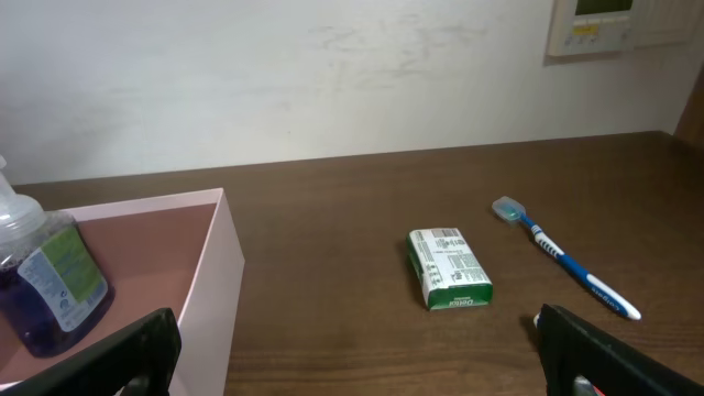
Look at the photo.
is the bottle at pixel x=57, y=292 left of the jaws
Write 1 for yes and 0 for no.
1
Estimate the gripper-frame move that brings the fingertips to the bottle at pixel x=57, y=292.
left by 9.4 inches, down by 4.7 inches and forward by 6.2 inches
